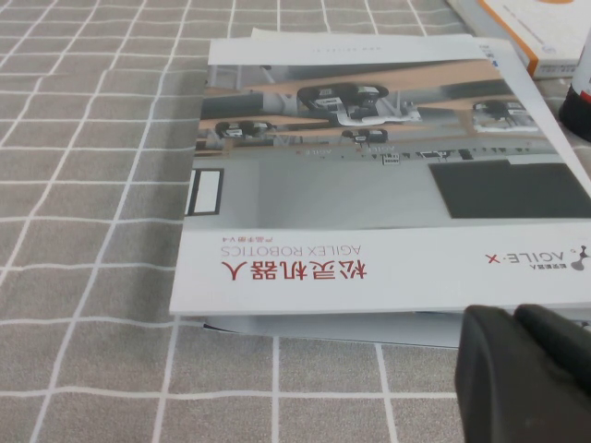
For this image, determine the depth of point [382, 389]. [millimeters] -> 242 mm
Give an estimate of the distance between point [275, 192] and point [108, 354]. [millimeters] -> 116 mm
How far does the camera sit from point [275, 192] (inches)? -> 12 in
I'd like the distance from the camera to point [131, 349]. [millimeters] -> 264 mm
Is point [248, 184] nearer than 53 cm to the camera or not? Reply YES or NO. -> YES
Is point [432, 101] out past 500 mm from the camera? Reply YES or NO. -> NO
